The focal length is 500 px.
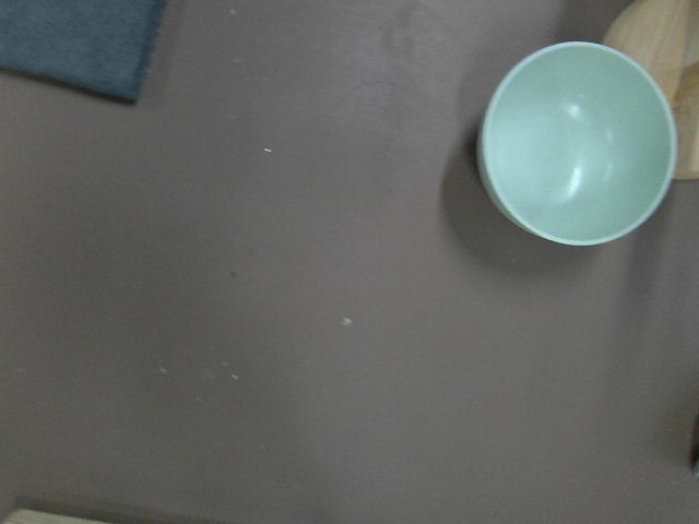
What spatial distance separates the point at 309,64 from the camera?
1.205 ft

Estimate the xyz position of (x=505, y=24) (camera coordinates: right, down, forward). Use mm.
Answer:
(117, -179, 383)

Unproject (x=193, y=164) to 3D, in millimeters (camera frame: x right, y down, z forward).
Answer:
(-111, -68, 359)

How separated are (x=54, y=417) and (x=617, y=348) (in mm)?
419

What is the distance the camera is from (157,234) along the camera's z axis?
14.04 inches

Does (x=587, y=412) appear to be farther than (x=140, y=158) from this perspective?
Yes

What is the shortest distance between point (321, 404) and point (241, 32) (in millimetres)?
275

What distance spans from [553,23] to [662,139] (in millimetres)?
123

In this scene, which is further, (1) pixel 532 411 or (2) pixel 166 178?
(1) pixel 532 411

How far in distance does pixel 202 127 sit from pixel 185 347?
0.158 metres

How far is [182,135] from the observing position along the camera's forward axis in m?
0.358

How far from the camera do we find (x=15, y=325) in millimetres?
348

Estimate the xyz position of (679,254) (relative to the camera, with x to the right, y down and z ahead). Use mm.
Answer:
(261, -4, 399)

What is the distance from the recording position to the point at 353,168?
37.1 centimetres

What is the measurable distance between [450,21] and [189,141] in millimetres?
213

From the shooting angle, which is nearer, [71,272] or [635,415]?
[71,272]

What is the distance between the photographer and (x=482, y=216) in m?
0.382

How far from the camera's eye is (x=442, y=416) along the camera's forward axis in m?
0.379

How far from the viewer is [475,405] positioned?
1.254 feet

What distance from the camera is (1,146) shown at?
0.345 meters

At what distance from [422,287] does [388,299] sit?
2.7 cm
